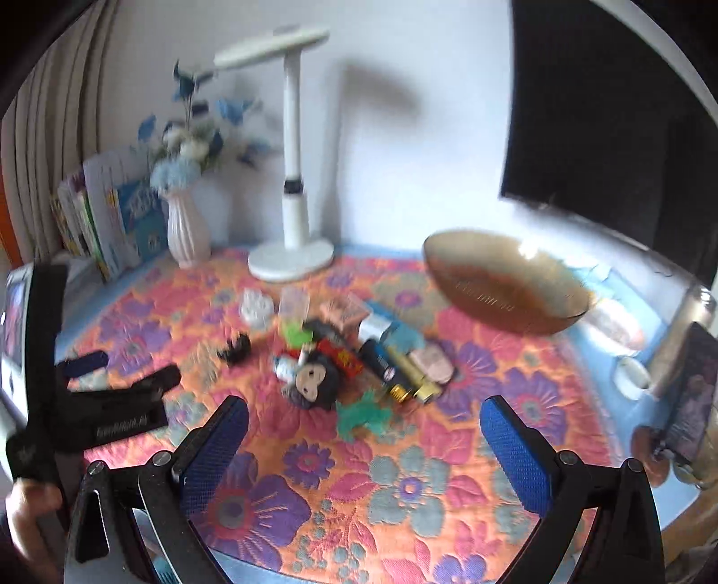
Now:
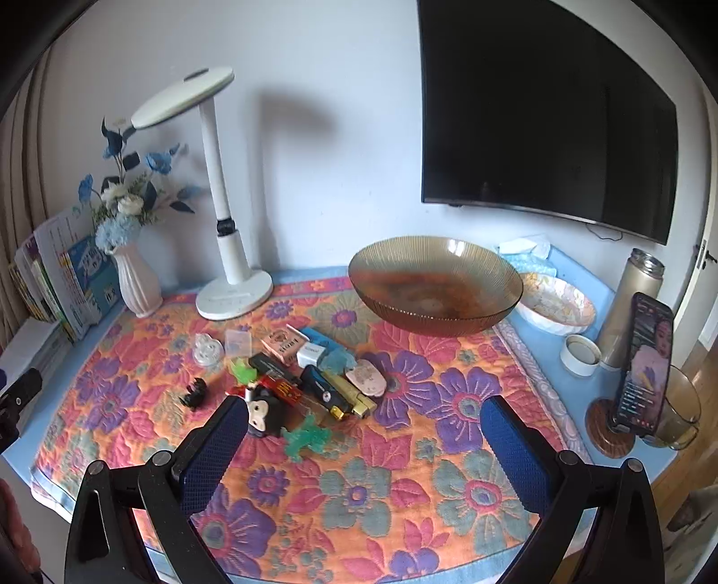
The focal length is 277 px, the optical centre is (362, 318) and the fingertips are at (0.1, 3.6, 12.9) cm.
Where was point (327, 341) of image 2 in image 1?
[393, 317]
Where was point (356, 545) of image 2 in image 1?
[401, 545]
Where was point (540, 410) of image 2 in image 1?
[594, 425]
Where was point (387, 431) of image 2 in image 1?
[449, 422]
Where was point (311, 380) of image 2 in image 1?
[372, 355]
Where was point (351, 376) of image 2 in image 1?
[416, 357]
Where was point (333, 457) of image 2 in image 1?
[389, 441]
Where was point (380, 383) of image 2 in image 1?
[446, 370]
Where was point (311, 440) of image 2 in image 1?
[369, 418]
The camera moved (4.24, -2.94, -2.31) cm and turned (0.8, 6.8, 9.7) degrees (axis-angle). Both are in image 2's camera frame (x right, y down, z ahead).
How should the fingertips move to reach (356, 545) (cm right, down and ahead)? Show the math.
Match in image 1: (401, 545)
Lens distortion: too large to triangulate
Depth: about 17.1 cm
Right of the camera: about -0.5 cm
Down from the camera: about 18.6 cm
Offset = (right, down, depth) - fingertips = (-0.5, 18.6, 17.1) - (0.1, 3.6, 12.9) = (-0.6, 15.0, 4.2) cm
Would closing now pinch that exact spot? no
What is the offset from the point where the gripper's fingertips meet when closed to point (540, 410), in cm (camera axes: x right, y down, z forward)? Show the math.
Match in image 1: (594, 425)
Lens distortion: significant, but it mostly cancels in the depth
Corrected for the turn = (594, 425) rotated by (-0.8, -6.8, -9.7) degrees = (557, 385)
Parallax in y = 385 - 410 = -25 px
Pixels from centre = 385 - 318 = 67 px
Depth = (focal length * move down - pixels from centre * move ahead) / parallax = (277 * (-2.94) - 67 * (-2.31)) / (-25) = (-814.38 - (-154.77)) / (-25) = -659.61 / (-25) = 26.4 cm
Right of the camera: about 21.0 cm
Down from the camera: about 10.9 cm
Offset = (right, down, depth) - fingertips = (21.0, 10.9, 26.4) - (0.1, 3.6, 12.9) = (20.9, 7.3, 13.5) cm
Would closing now pinch that exact spot? no
